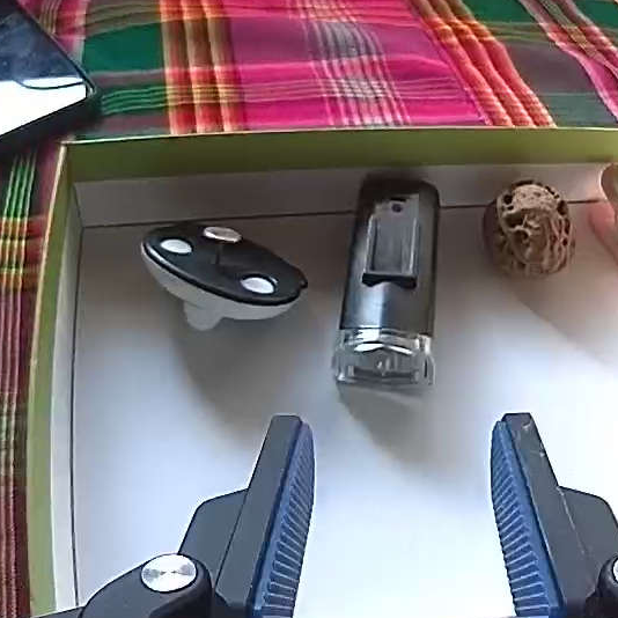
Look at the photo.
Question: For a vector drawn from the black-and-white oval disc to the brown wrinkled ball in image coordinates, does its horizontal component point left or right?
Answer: right

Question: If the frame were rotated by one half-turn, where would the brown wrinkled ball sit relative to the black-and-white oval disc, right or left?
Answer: left

